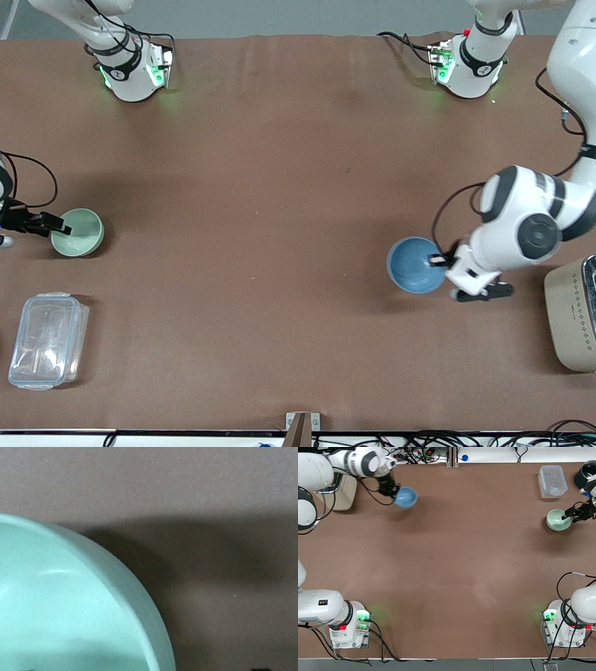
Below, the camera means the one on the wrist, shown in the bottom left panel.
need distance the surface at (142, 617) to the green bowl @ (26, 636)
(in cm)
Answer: 9.5 cm
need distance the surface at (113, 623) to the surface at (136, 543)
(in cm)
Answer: 3.9 cm
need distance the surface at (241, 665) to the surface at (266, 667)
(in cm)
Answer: 1.1 cm
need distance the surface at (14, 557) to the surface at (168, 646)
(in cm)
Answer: 8.2 cm
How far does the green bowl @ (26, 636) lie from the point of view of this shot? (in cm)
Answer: 21.4 cm
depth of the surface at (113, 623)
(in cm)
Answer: 19.7 cm
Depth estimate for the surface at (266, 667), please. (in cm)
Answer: 17.5 cm
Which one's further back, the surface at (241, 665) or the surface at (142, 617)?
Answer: the surface at (241, 665)
